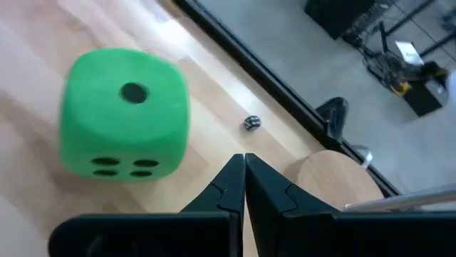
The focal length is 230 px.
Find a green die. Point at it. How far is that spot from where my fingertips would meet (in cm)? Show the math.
Where the fingertips would meet: at (249, 167), depth ≈ 10.9 cm
Green die: at (125, 116), depth ≈ 14.2 cm
Ahead = object depth − fingertip depth = 14.2 − 10.9 = 3.3 cm
Right of the fingertips ≈ -7.3 cm
Down from the fingertips ≈ -2.5 cm
Total distance = √(ahead² + right² + down²) = √(3.3² + (-7.3)² + (-2.5)²) = 8.4 cm
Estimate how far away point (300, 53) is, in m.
1.983
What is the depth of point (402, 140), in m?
2.033
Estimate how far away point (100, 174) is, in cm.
17.6
